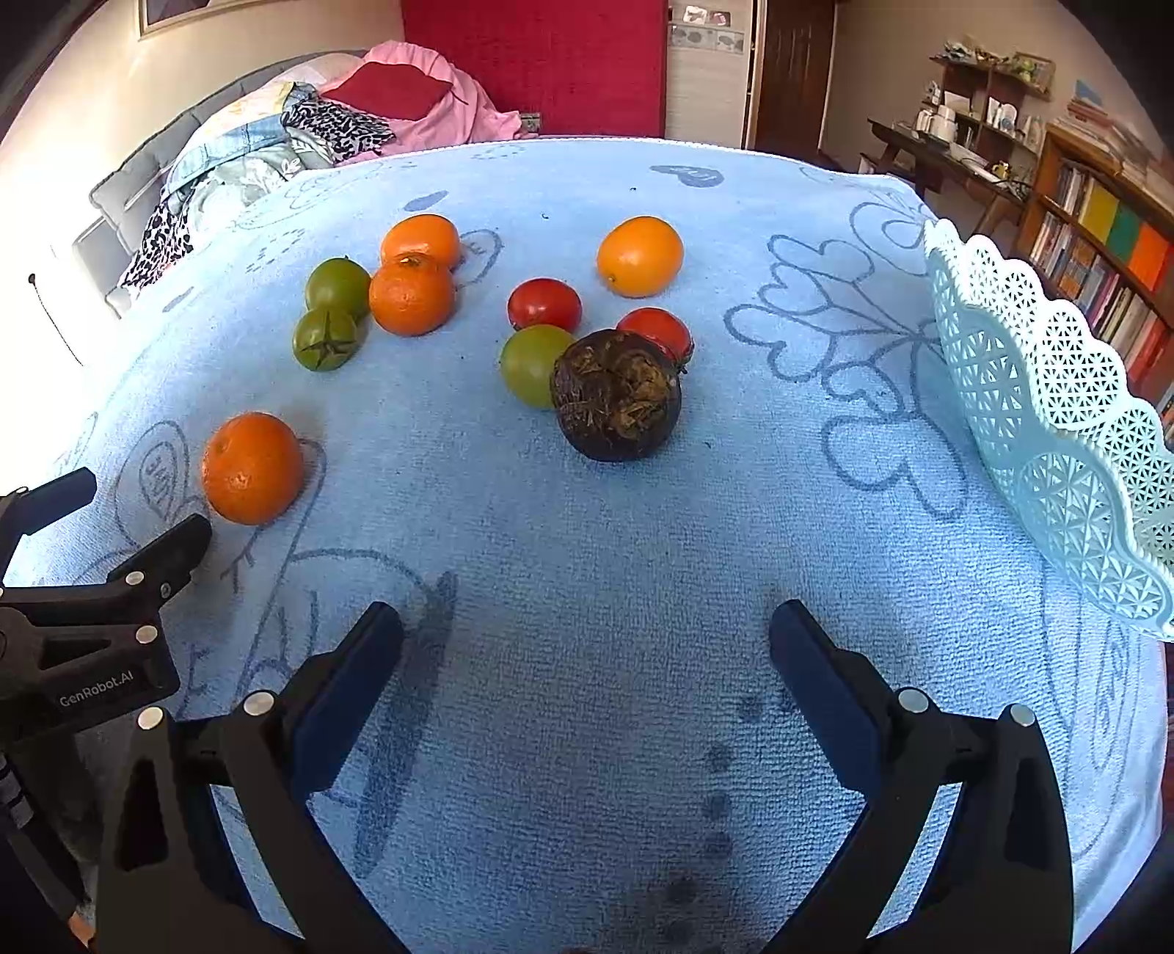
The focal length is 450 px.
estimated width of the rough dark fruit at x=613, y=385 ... 3.5 centimeters
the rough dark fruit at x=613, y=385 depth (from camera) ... 11.9 centimeters
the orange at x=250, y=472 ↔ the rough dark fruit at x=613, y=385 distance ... 11.2 centimeters
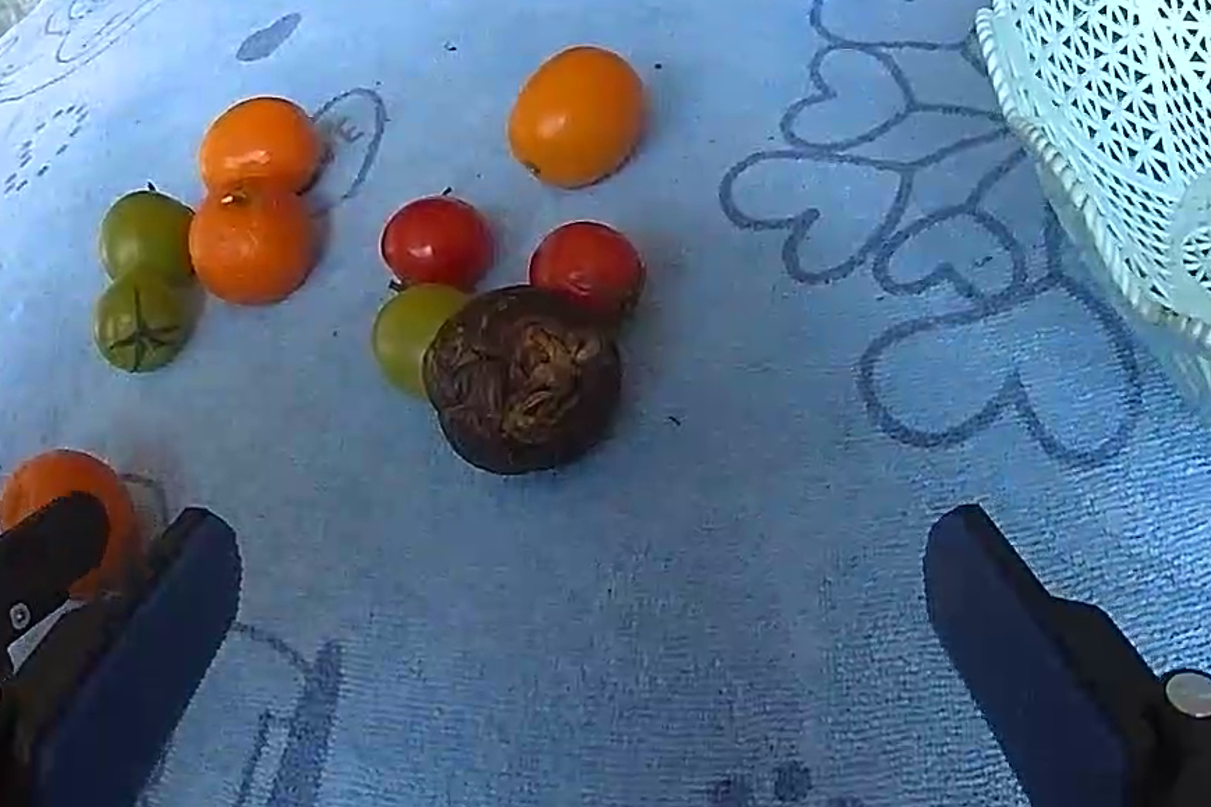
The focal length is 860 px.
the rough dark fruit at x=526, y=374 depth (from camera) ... 16.9 centimeters
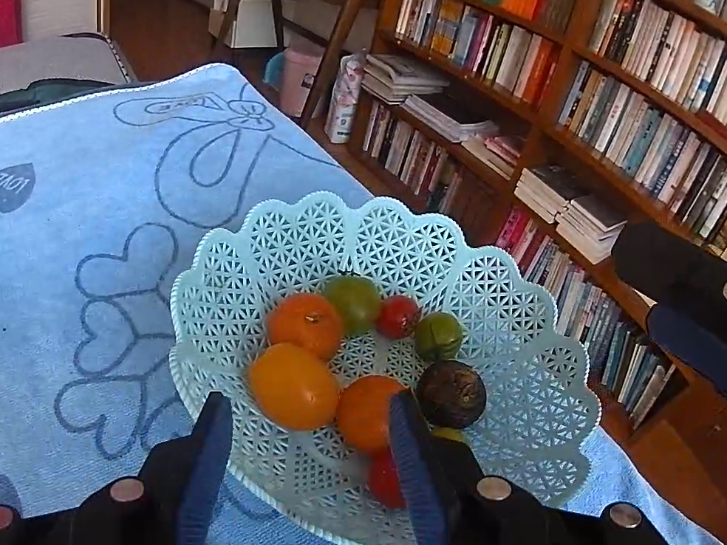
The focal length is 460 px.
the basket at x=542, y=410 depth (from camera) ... 21.7 centimeters
